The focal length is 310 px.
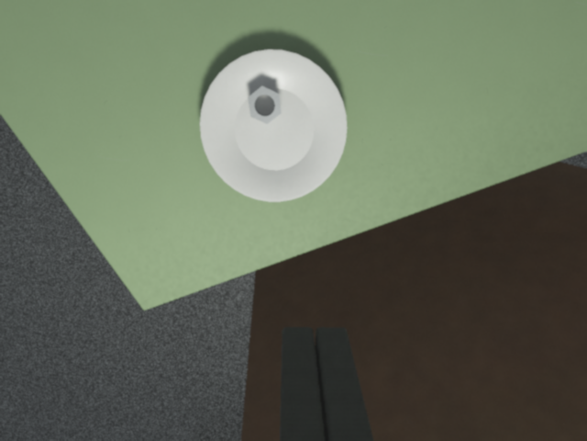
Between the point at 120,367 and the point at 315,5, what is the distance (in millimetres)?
1956

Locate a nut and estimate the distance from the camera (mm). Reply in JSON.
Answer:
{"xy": [254, 111], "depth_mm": 316}

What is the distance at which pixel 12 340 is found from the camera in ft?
5.09

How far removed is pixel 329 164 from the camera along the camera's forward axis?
0.35 metres

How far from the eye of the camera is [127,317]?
1.54 metres

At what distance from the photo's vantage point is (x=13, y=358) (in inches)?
62.87

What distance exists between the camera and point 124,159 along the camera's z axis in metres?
0.35

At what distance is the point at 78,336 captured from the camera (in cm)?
157.0

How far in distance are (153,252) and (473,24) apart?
448 mm

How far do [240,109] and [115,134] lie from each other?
0.463 ft

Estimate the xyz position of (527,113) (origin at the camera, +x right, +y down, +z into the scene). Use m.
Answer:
(0.274, -0.125, 0.358)

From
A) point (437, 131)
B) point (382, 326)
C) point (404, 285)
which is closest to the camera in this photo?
point (437, 131)

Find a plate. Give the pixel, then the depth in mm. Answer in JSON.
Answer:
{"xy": [281, 143], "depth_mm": 349}

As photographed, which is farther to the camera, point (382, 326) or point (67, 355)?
point (67, 355)

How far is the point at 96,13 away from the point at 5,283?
1.68 meters

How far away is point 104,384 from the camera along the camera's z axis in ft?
5.61

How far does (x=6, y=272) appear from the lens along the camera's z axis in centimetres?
140.1

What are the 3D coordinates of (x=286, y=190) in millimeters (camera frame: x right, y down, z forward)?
(-8, -35, 361)

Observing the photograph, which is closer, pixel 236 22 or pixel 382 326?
pixel 236 22
